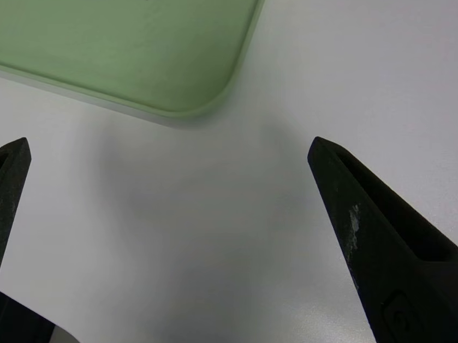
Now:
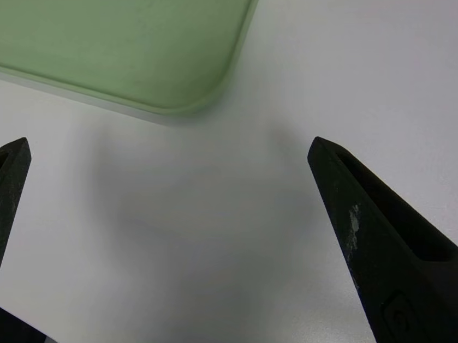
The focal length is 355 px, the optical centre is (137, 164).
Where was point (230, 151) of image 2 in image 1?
[233, 152]
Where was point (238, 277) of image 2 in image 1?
[239, 272]
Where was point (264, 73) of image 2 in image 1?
[266, 78]
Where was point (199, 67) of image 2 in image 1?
[204, 71]
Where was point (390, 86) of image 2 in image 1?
[386, 91]
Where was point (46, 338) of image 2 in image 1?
[55, 327]
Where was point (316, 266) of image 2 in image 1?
[313, 263]
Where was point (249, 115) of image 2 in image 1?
[252, 118]
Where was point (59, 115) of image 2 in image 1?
[67, 115]
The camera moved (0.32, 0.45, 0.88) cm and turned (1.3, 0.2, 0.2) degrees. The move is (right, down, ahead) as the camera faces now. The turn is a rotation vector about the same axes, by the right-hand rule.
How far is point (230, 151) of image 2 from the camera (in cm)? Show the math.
Match in image 1: (233, 152)
Lens distortion: small
Without the rotation = (233, 152) rotated by (-1.3, -0.2, -0.2) degrees = (232, 160)
Parallax in y = 160 - 151 = 9 px, too small to triangulate
Estimated depth: about 18.8 cm
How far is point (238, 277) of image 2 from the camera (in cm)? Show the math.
Match in image 1: (239, 272)
Lens distortion: small
Without the rotation = (239, 272) rotated by (-1.3, -0.2, -0.2) degrees = (239, 280)
Parallax in y = 280 - 277 = 3 px, too small to triangulate
Estimated depth: about 17.7 cm
